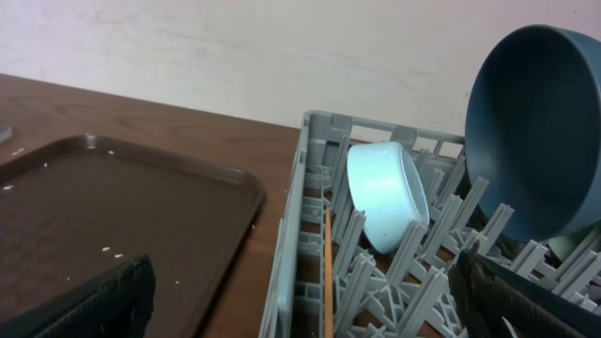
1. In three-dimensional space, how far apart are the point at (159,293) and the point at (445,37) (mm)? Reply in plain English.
The estimated distance from the point at (445,37) to the point at (159,293) is 556 mm.
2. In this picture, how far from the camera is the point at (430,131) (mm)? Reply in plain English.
From the lens, the point at (430,131) is about 431 mm away.
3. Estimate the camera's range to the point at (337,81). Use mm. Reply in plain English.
Looking through the camera, the point at (337,81) is about 559 mm away.
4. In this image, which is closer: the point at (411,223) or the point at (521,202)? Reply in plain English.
Of the point at (411,223) and the point at (521,202), nearest the camera position is the point at (411,223).
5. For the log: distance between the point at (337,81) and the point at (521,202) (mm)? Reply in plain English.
The vector from the point at (337,81) to the point at (521,202) has a length of 349 mm.
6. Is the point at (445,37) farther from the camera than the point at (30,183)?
yes
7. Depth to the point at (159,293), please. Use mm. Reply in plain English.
As far as I can tell, the point at (159,293) is 260 mm from the camera.
